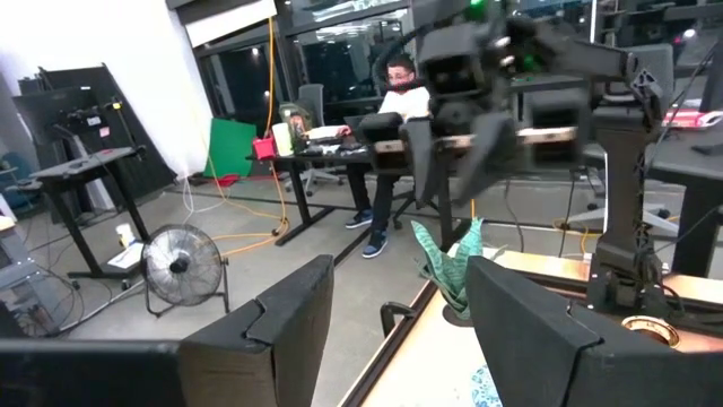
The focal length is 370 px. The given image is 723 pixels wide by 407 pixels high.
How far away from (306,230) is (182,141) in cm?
262.5

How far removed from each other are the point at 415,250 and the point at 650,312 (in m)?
2.053

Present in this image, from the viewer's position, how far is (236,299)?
2.488 meters

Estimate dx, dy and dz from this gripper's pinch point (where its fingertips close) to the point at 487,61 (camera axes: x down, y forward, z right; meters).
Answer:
(-0.138, 0.189, 0.090)

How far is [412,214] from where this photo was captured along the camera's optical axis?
3.249 metres

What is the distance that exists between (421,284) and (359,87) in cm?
237.1

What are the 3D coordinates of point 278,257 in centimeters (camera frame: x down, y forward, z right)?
(40.1, 293.3, -69.3)

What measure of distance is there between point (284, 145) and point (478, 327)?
268.0 centimetres

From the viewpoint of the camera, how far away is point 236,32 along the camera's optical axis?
13.126ft

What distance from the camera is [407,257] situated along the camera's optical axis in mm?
2655

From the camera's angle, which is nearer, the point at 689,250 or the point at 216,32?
the point at 689,250

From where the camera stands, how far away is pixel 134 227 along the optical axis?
11.127 ft

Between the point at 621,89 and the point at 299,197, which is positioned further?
the point at 299,197

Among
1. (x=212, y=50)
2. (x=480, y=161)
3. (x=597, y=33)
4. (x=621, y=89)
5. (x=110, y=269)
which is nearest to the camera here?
(x=480, y=161)

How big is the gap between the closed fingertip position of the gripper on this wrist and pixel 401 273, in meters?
2.414

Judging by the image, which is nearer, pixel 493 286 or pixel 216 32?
pixel 493 286

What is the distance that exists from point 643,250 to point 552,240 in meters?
2.058

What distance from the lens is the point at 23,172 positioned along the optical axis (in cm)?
449.1

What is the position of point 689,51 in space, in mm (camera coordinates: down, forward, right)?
(-1134, 2639, 2367)

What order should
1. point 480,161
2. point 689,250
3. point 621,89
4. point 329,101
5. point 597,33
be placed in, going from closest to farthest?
1. point 480,161
2. point 621,89
3. point 689,250
4. point 597,33
5. point 329,101

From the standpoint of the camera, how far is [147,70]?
438.6 centimetres

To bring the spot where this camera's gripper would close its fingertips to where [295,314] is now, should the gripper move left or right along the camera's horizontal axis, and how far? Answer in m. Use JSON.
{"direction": "left", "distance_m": 0.023}

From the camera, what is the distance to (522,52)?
1.205 ft

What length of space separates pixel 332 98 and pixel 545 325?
4090 millimetres

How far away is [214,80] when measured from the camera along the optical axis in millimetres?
4756

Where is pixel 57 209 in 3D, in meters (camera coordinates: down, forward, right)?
(0.018, 2.641, -2.249)

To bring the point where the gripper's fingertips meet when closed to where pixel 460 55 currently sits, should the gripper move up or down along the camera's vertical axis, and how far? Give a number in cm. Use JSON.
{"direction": "up", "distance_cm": 14.2}
